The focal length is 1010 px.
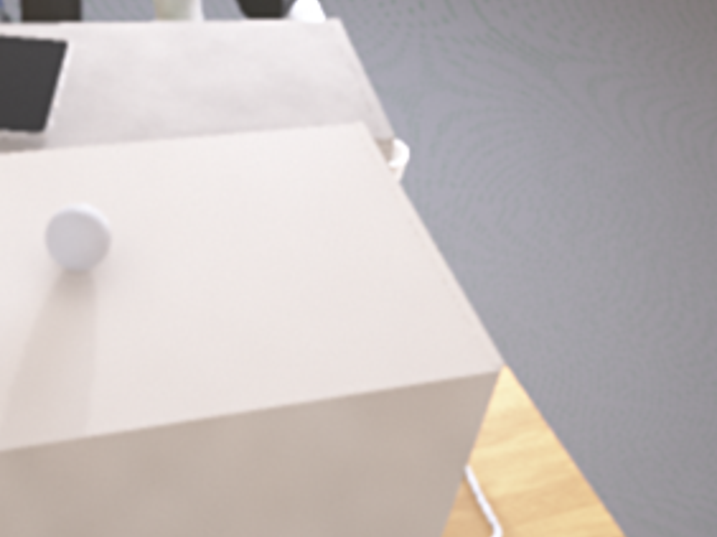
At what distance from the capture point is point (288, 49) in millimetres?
1018

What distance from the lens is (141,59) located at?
96.6 centimetres

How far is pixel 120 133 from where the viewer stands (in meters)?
0.873

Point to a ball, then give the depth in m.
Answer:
[77, 237], 0.578 m

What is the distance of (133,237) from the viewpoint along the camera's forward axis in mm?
634

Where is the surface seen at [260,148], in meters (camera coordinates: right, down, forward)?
(-0.070, -0.086, 0.724)

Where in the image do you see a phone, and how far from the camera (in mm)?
(16,90), 885 mm

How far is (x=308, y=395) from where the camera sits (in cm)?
55.9

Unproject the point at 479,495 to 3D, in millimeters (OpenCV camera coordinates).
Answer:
(133, 250, 1134)

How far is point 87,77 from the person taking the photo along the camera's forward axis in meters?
0.931

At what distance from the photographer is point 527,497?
1150 millimetres

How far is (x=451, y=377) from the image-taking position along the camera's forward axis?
58.6cm
